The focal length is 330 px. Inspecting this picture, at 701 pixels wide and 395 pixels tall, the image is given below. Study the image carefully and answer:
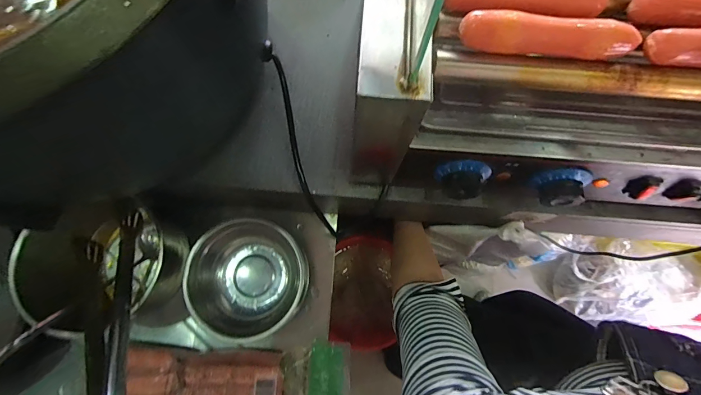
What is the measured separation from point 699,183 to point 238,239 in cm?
54.9

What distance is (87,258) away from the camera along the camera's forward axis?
1.604 feet

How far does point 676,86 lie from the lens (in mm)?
261

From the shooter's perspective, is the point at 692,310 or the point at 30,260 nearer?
the point at 30,260

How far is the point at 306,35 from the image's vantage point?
46.6cm

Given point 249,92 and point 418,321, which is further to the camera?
point 249,92

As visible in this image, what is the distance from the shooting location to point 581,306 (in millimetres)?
1104

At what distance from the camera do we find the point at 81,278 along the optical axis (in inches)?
18.36

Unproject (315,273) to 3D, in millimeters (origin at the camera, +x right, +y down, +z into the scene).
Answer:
(-57, 123, 538)

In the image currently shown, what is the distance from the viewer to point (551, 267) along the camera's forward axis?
1.21 m

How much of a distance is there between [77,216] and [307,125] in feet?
1.21

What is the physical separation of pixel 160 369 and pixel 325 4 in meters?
0.56

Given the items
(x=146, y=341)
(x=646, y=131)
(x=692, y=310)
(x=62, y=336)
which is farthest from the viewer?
(x=692, y=310)

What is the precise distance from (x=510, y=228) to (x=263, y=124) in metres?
0.38

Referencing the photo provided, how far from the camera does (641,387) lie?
0.744 feet

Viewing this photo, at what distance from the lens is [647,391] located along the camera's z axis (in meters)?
0.23

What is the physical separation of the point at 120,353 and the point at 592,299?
4.172 feet

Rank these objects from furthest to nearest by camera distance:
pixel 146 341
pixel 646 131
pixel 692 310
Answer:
pixel 692 310, pixel 146 341, pixel 646 131

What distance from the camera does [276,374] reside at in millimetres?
450

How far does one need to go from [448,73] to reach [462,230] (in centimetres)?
33.4

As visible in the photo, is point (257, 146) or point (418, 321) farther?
point (257, 146)

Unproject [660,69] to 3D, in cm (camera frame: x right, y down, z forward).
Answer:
(23.7, -9.8, 25.6)

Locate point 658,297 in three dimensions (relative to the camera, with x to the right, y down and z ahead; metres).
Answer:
(0.904, 0.293, 0.993)
